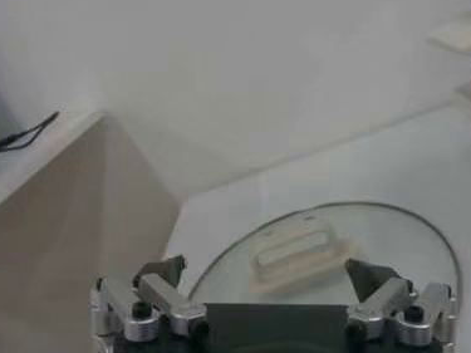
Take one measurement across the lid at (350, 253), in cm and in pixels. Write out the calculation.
Actual span ~ 25.4 cm
Endpoints: (224, 253), (452, 253)
Apparent span = 452 - 224 = 228 px
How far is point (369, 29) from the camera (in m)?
0.609
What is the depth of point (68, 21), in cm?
62.2
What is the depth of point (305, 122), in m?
0.668
